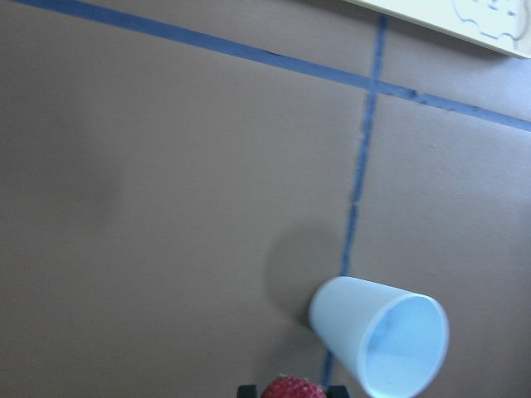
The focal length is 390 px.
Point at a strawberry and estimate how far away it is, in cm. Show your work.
Position in the image: (286, 385)
Edge pixels: (268, 386), (319, 386)
Apparent size = 319 − 268 = 51 px
True size ≈ 2.0 cm
Depth = focal length × true size ÷ apparent size = 390 × 2.0 ÷ 51 = 15.3 cm
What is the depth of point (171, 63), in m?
0.263
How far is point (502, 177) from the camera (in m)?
0.413
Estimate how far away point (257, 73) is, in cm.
28.9
